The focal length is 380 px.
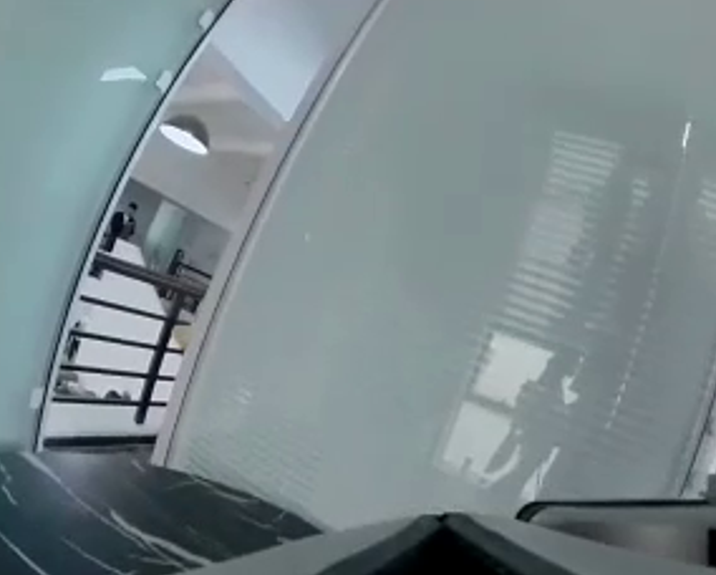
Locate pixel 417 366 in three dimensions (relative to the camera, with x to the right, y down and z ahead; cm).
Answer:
(11.4, 15.6, 72.9)

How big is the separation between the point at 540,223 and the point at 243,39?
193.1 centimetres

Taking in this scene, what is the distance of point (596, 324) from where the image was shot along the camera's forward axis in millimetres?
601

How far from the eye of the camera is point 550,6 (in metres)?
0.84

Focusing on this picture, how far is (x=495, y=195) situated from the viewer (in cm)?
76.0

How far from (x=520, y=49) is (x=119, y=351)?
7.922 ft

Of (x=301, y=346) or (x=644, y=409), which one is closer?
(x=644, y=409)

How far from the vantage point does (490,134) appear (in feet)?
2.64

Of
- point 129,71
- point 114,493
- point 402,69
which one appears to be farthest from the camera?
point 129,71

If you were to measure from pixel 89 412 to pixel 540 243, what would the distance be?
8.035 ft

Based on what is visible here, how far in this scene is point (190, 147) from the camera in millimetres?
3828

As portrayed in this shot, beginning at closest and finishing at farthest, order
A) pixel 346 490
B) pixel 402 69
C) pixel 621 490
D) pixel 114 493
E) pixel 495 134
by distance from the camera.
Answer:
pixel 621 490 → pixel 114 493 → pixel 346 490 → pixel 495 134 → pixel 402 69

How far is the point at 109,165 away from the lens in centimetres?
151.2

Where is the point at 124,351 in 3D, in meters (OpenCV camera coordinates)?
(-1.396, 0.347, 2.159)

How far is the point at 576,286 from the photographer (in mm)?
637

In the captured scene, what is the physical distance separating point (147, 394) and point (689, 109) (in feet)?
9.12

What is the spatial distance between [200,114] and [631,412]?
14.079 ft

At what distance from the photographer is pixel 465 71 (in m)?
0.89

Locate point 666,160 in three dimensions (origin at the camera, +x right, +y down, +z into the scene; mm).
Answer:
(617, -287, 615)

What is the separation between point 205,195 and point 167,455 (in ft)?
13.69

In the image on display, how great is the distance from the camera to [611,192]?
65.2 centimetres

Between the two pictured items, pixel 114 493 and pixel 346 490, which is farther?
pixel 346 490

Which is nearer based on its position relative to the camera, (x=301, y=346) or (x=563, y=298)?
(x=563, y=298)
